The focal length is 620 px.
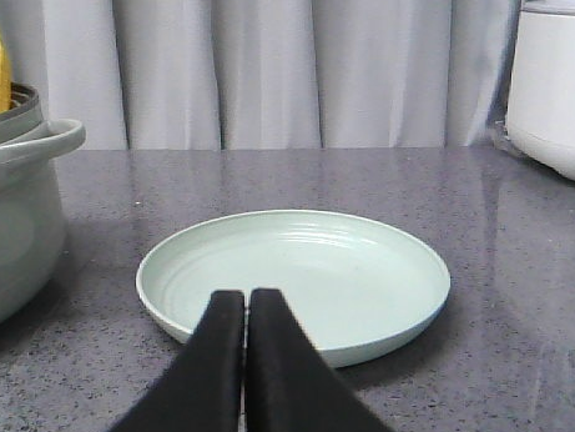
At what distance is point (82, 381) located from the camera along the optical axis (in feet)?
1.103

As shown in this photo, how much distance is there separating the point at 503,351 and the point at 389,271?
0.090m

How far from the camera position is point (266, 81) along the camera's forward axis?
772mm

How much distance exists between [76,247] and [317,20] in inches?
16.23

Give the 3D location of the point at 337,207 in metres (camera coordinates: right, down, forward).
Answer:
(0.047, -0.008, 0.584)

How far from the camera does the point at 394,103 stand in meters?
0.773

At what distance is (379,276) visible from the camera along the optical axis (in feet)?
1.403

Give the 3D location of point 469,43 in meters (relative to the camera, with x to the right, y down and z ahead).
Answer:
(0.218, -0.208, 0.754)

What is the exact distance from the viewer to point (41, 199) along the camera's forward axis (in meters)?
0.378

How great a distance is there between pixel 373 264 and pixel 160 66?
0.453 meters

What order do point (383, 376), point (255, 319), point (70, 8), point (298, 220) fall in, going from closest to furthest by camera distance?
point (255, 319)
point (383, 376)
point (298, 220)
point (70, 8)

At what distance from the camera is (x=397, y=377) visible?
34.1 cm

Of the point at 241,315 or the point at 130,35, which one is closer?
the point at 241,315

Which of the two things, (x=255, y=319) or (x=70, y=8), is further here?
(x=70, y=8)

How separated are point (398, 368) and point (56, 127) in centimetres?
25.3

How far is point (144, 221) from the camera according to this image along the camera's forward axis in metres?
0.552

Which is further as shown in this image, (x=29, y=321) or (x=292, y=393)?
(x=29, y=321)

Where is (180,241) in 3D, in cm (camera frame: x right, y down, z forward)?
(-7.8, 1.9, 45.1)

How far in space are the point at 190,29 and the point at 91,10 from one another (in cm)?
12.0

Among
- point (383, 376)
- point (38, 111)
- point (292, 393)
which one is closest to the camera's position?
point (292, 393)

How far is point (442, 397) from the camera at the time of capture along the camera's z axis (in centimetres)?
32.8

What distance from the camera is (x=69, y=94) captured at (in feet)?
2.521

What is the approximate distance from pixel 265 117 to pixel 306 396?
2.371 ft
